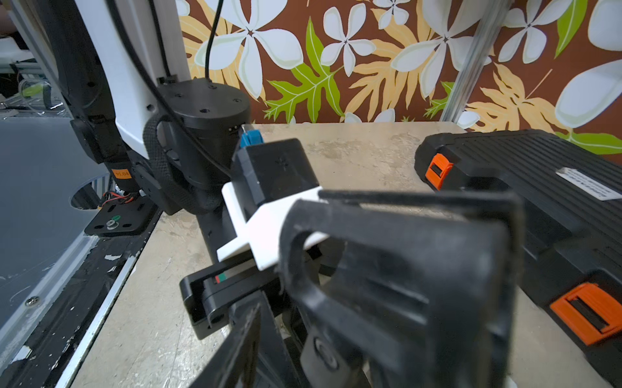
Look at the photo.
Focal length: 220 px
1. Compare the point at (216,179) with the point at (334,357): which one is closer to the camera? Reply in plain English.
The point at (334,357) is nearer the lens.
2. Compare the depth of the point at (121,253) and the point at (508,55). Which is farther? Reply in plain English.
The point at (508,55) is deeper.
3. Of the point at (371,53) and the point at (292,188), which is a longer way from the camera? Reply in plain English.
The point at (371,53) is farther.
4. The point at (183,274) — depth, in mm? Reply in plain English.
Approximately 264 mm.
5. What's the as-the-crow-flies distance from the point at (216,179) to the point at (121,253), in mm? Reply in plain English.
Around 222 mm, point to point.
